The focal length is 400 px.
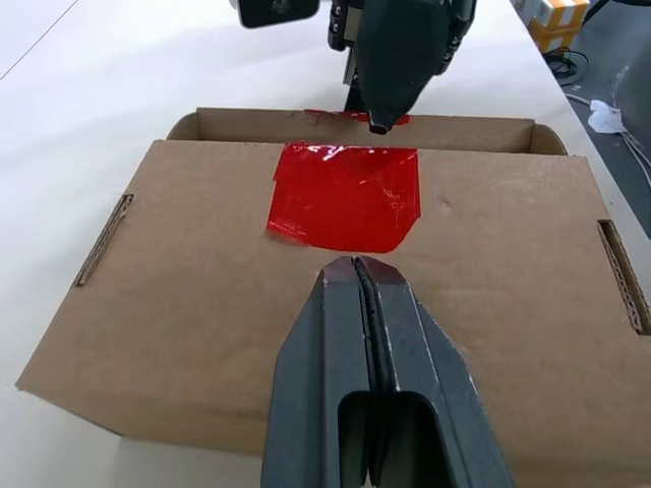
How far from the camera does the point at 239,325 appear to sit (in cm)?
9.9

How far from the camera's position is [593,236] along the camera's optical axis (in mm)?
112

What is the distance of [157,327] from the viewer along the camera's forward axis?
0.332 ft

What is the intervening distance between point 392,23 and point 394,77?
1.5 centimetres

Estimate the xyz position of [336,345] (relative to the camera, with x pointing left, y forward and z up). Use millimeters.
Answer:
(-2, 62, -15)

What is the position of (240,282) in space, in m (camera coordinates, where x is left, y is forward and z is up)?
(0.023, 0.108, -0.010)

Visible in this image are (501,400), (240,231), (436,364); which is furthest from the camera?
(240,231)

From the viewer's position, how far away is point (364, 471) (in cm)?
6.2

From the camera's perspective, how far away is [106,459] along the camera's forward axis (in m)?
0.125

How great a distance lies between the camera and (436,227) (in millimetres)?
115

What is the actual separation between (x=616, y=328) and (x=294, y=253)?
8.2 cm

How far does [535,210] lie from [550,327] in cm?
3.8

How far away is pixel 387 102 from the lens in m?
0.132

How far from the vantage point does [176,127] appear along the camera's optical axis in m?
0.182

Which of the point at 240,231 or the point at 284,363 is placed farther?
the point at 240,231

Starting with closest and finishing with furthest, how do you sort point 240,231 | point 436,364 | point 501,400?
1. point 436,364
2. point 501,400
3. point 240,231

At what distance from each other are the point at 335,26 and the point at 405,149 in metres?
0.076

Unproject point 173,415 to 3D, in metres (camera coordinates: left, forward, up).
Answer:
(0.036, 0.095, -0.040)

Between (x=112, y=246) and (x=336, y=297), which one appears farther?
(x=112, y=246)

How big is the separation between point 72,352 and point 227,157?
77 mm

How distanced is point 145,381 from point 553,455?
8.9cm

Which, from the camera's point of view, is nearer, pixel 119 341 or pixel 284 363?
pixel 284 363

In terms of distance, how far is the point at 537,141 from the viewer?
0.178 metres
